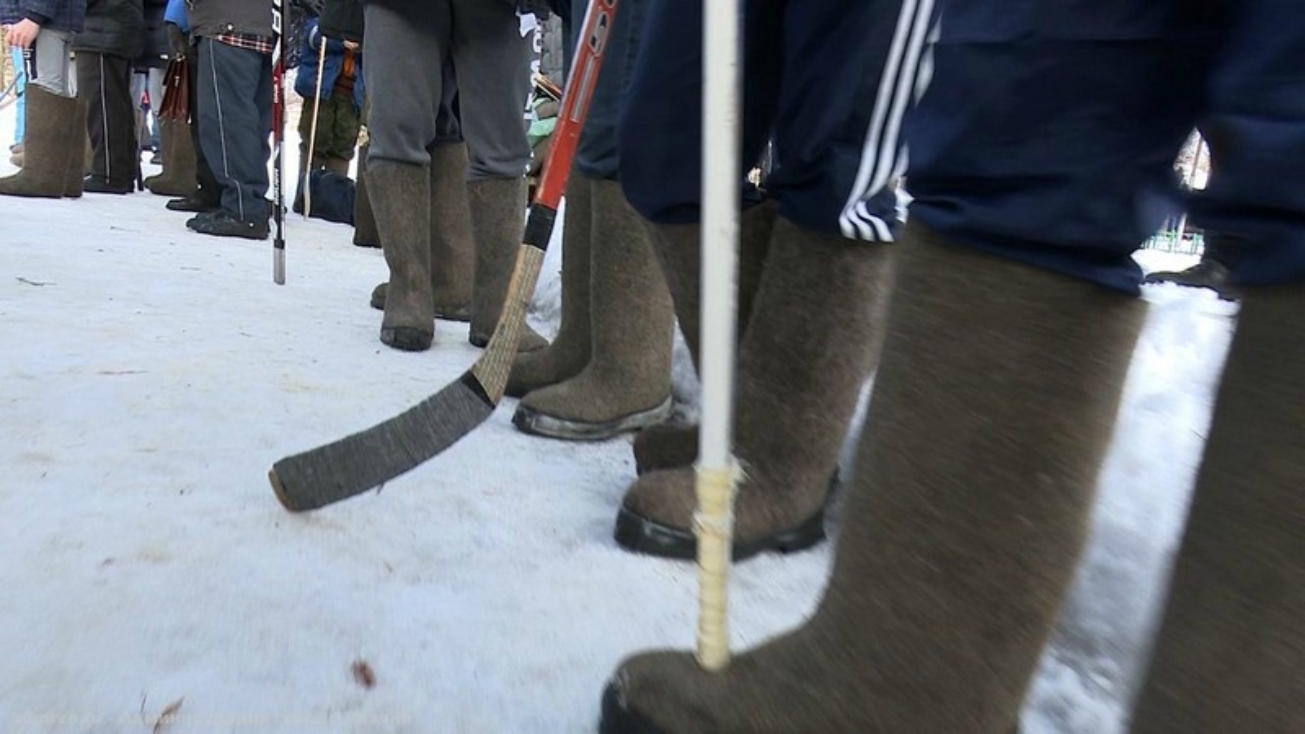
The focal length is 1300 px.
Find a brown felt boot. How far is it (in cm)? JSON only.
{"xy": [782, 402], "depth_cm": 154.2}
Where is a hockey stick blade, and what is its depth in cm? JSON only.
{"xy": [421, 418], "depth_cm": 156.3}
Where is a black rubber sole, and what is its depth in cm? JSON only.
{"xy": [687, 542], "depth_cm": 153.0}
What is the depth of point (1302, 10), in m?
1.05
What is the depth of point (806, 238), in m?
1.55
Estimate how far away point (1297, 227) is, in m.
1.05
